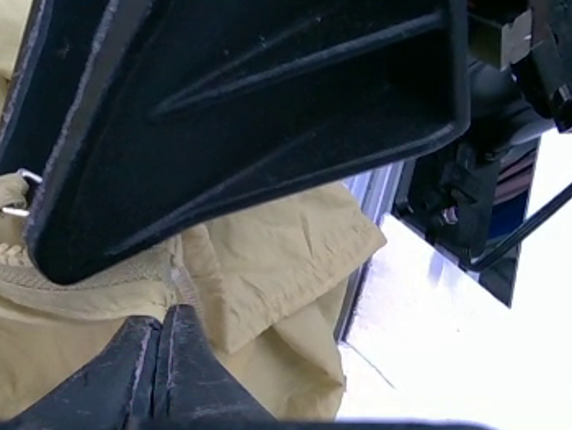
The front-to-back separation from the surface at (72, 250) back to the surface at (453, 182) is 0.33 m.
The range from the camera to the surface at (556, 404) is 0.45 m.
The range from the camera to the surface at (74, 187) is 0.10 m.
Seen from the camera, the surface at (344, 58) lies at a depth of 0.11 m.
The surface at (226, 232) lies at roughly 0.31 m from the camera.
The picture puts the surface at (239, 35) at a depth of 0.10 m.
